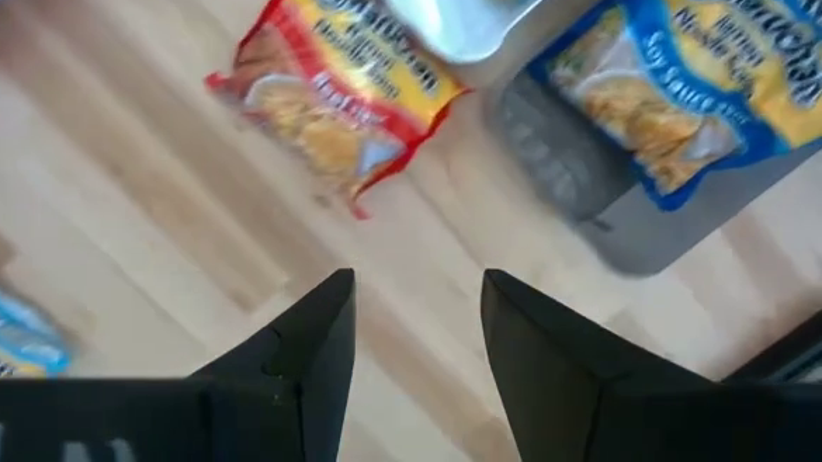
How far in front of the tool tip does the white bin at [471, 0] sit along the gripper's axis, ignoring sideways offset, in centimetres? 22.4 centimetres
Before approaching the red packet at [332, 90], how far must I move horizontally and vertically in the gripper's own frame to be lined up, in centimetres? left 3.9 centimetres; up 2.7 centimetres
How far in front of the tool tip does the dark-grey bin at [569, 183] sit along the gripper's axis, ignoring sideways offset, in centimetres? 21.2 centimetres
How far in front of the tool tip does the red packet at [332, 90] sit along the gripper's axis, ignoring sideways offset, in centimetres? 19.0 centimetres
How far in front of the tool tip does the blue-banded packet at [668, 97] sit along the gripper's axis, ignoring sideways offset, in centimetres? 16.7 centimetres
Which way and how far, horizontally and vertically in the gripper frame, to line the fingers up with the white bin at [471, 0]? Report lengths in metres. right 0.048 metres; up 0.081 metres
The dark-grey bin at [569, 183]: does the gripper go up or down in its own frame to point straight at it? down
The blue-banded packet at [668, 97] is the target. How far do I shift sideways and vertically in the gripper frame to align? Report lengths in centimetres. right 15.4 centimetres; up 2.6 centimetres
